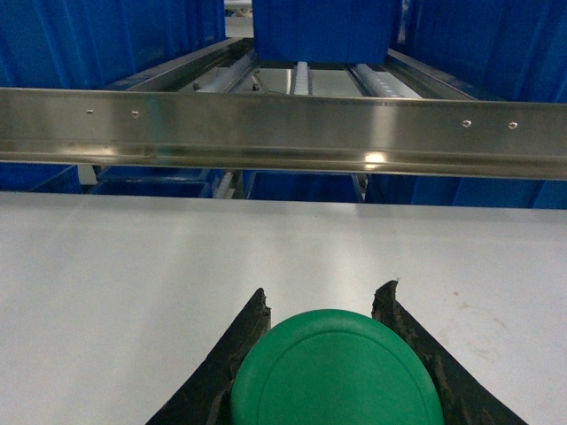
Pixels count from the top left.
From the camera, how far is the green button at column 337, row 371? 6.5 cm
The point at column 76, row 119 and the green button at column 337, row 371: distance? 47.7 cm
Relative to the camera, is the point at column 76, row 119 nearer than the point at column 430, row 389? no
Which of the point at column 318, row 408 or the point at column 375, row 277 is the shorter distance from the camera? the point at column 318, row 408
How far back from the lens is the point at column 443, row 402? 6.3 cm
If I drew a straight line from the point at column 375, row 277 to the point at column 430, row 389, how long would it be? 38.0 cm
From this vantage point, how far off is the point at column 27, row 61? 41.0 cm
